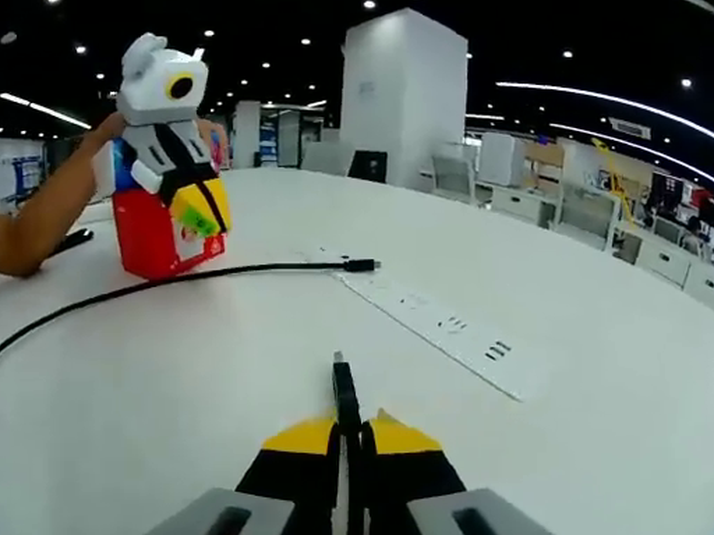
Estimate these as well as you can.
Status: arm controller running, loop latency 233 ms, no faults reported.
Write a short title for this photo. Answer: Robot gripper at an office table
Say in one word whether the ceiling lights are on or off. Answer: On
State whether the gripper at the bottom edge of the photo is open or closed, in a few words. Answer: Closed on a black cable connector
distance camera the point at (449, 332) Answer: 0.212 m.
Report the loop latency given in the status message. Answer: 233 ms
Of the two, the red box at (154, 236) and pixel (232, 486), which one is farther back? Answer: The red box at (154, 236).
